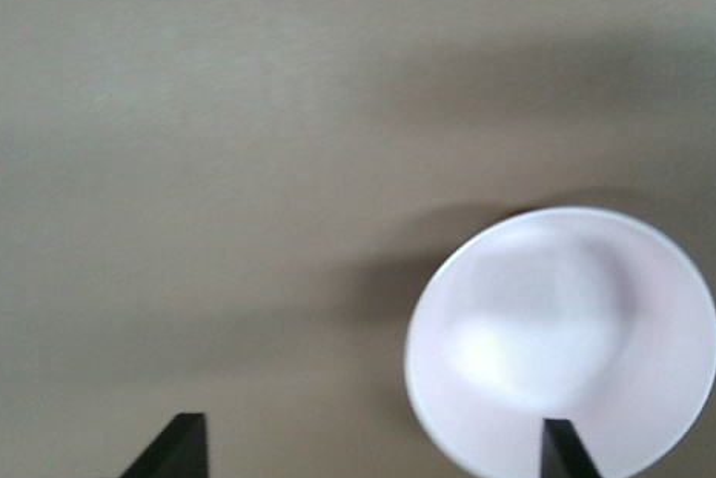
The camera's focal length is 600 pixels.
Could you work out the full three-part move from my fingertips to the white bowl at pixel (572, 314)?
Right 3.2 inches, up 0.6 inches and forward 3.9 inches

